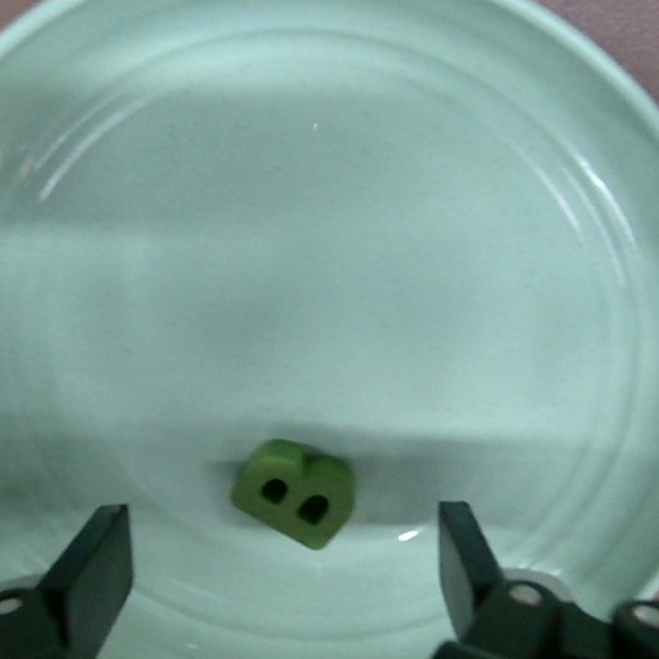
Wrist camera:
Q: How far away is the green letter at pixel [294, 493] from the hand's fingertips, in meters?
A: Around 0.009 m, I'd say.
